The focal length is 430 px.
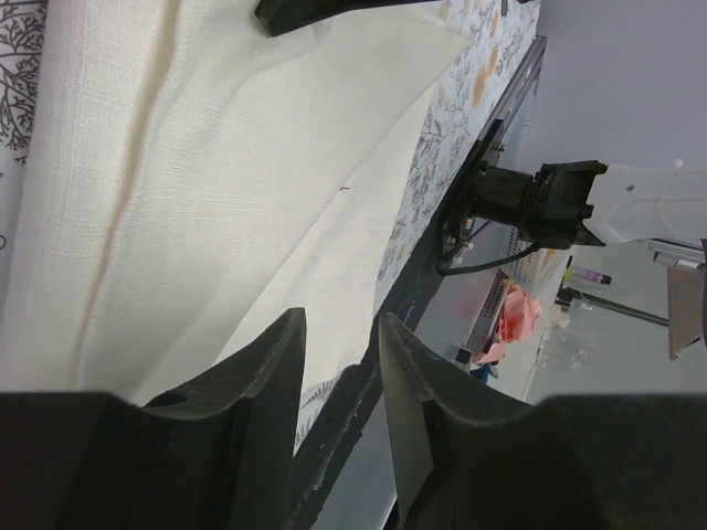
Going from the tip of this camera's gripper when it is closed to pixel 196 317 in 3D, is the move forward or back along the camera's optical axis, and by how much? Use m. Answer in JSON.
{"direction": "forward", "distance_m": 0.024}

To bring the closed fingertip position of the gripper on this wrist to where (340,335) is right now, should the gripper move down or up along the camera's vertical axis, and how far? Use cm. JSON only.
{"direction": "down", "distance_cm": 2.8}

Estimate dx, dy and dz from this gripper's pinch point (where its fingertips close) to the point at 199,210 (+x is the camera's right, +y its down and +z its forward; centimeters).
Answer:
(-5.2, -3.9, 0.9)

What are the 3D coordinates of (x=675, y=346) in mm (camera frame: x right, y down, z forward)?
(628, 147, 813)

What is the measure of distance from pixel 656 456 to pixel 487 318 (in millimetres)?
1075

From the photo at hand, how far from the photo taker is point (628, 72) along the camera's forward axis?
1.961 feet

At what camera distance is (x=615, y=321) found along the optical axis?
9.039 ft

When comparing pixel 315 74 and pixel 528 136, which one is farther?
pixel 528 136

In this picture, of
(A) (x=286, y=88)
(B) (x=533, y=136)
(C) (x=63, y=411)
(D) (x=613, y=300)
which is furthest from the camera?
(D) (x=613, y=300)

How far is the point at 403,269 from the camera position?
1.303ft

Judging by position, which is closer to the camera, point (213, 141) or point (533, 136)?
point (213, 141)

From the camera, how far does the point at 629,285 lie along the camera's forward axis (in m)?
2.830

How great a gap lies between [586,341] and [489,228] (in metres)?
2.463

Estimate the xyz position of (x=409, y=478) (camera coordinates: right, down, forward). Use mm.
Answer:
(10, 32, 66)

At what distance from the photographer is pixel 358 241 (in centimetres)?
28.3

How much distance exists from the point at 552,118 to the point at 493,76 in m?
0.312

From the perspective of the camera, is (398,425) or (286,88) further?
(286,88)

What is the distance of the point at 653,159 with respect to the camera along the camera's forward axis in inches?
26.45

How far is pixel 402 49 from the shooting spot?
248 millimetres

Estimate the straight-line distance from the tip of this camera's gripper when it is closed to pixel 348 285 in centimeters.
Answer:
14.3

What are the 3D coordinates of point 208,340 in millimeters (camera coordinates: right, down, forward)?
(-58, 31, 184)

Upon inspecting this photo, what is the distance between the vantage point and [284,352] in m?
0.103

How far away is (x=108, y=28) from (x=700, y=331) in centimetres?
97.4

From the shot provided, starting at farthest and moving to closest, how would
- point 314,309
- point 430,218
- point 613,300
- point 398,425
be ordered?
1. point 613,300
2. point 430,218
3. point 314,309
4. point 398,425

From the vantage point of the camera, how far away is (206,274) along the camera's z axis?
17.0cm

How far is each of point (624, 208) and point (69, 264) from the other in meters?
0.430

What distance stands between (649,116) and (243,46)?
693mm
